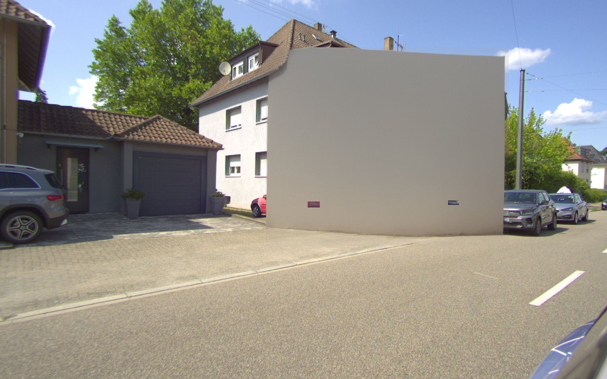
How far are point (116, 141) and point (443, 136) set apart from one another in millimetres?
23018

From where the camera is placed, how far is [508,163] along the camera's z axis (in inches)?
1184

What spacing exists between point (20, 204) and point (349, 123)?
14.9 metres

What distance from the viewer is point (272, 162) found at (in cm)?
1653

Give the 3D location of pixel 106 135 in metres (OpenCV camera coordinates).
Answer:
(-7.34, -1.94, 12.09)

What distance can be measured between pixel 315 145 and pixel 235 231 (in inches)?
323

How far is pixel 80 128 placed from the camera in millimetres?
11868

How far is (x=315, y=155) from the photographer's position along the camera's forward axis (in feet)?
55.5

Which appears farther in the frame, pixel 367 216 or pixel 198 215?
pixel 367 216

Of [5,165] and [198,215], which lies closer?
[5,165]

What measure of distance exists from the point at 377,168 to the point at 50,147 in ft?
53.0

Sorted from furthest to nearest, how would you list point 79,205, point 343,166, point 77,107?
point 343,166 → point 77,107 → point 79,205

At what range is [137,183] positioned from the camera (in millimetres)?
12343

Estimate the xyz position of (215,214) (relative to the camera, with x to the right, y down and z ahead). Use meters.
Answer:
(-3.72, 1.03, 13.77)

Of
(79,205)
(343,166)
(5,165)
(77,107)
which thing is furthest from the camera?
(343,166)

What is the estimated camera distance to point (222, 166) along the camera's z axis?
20776 millimetres

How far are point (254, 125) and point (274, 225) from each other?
8.17 meters

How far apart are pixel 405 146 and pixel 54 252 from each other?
68.0 ft

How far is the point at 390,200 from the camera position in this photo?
1623cm

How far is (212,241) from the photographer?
8418 mm

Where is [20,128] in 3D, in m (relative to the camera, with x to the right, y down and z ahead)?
(-9.17, -1.91, 10.50)

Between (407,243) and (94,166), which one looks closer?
(407,243)

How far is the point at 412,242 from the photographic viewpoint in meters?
9.52
